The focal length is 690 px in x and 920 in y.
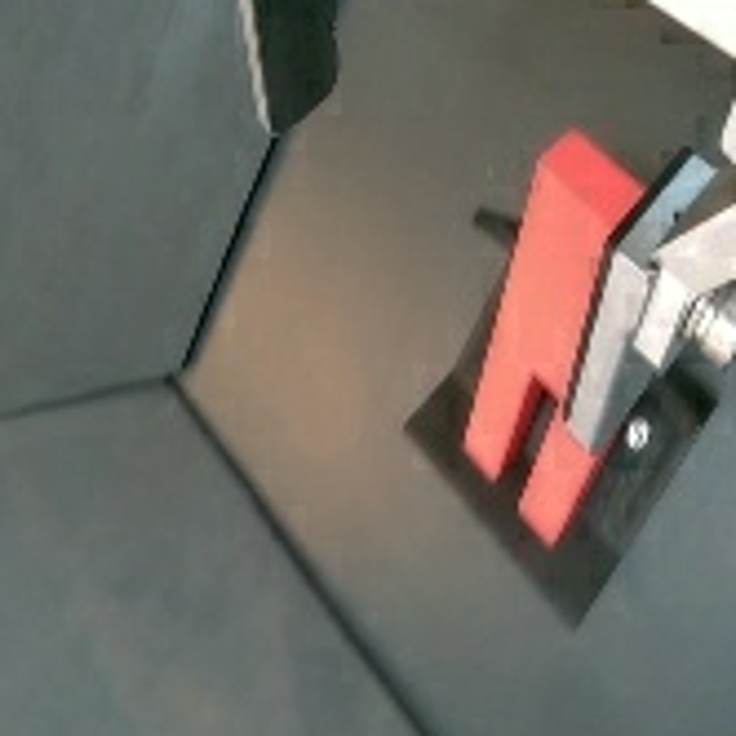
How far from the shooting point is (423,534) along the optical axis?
1.385 ft

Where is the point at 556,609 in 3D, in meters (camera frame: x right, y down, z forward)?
(0.095, 0.091, 0.343)

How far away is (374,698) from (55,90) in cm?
34.7

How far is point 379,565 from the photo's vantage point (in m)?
0.440

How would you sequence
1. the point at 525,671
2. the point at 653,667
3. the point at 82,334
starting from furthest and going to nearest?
the point at 82,334
the point at 525,671
the point at 653,667

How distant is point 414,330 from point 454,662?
153 mm

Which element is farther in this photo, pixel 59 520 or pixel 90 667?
pixel 59 520

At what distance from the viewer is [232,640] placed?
44.5 cm

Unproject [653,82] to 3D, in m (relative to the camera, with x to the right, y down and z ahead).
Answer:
(0.144, -0.108, 0.340)

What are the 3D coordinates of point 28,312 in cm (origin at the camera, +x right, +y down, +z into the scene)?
(-23.6, -2.9, 49.1)

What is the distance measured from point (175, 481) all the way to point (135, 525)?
34 millimetres

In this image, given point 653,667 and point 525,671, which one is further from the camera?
point 525,671

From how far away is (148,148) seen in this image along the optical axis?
1.490ft

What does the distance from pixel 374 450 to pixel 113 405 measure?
209 mm

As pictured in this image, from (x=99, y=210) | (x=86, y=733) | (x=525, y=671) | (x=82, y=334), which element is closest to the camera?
(x=525, y=671)

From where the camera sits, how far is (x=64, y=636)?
1.478ft

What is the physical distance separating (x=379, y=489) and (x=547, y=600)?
0.419 feet

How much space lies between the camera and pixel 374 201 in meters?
0.428

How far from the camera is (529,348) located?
303 mm

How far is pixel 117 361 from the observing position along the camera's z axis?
509 mm

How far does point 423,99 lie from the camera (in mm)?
407

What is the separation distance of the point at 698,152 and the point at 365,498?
244 millimetres

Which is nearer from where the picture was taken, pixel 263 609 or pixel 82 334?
pixel 263 609
